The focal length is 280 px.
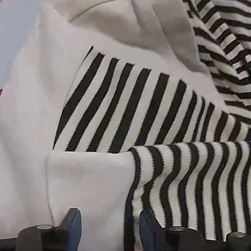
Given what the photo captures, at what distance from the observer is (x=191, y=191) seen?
0.678ft

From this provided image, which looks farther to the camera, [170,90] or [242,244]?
[170,90]

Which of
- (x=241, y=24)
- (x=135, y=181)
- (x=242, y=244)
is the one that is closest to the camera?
(x=242, y=244)

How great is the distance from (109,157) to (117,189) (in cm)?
2.2

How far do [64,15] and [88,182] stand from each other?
0.155 meters

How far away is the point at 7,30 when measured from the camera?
0.250 m

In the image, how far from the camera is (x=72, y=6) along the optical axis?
0.795ft

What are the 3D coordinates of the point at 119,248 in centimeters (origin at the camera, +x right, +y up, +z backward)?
(-0.3, -7.9, -17.0)

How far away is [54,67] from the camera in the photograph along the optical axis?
8.44 inches

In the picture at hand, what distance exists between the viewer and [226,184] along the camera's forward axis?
0.220 m

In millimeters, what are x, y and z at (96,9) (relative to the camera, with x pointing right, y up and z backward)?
(-25, 106, -242)

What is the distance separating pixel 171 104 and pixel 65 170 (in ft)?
0.319

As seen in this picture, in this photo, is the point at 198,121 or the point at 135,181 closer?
the point at 135,181

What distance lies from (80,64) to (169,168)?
108 millimetres

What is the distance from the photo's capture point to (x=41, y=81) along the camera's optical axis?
0.209 metres

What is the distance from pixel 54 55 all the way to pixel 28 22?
0.077 metres

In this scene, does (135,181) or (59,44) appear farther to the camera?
(59,44)

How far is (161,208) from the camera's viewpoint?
19.3cm

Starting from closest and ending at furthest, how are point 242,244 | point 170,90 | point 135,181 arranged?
point 242,244 → point 135,181 → point 170,90

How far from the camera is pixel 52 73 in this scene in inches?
8.37

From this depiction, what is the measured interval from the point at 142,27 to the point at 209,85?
8.5 cm

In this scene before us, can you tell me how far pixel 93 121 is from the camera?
20.3 cm

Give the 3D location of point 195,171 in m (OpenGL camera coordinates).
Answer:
(0.053, -0.034, -0.209)
